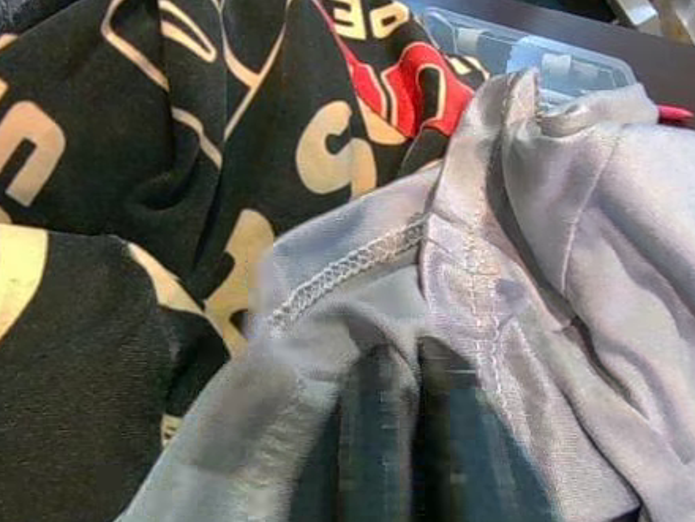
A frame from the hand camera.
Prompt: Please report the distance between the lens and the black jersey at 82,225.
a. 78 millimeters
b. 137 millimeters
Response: b. 137 millimeters

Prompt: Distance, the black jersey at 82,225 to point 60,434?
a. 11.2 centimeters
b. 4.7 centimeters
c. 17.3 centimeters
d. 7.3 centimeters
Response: b. 4.7 centimeters

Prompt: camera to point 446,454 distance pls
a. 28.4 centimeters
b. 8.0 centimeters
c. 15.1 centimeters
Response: b. 8.0 centimeters

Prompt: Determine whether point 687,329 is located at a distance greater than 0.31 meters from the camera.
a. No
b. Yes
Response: a. No

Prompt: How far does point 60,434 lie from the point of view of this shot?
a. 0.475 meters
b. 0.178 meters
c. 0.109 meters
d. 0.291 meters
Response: c. 0.109 meters

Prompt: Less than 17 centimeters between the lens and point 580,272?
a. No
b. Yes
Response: b. Yes

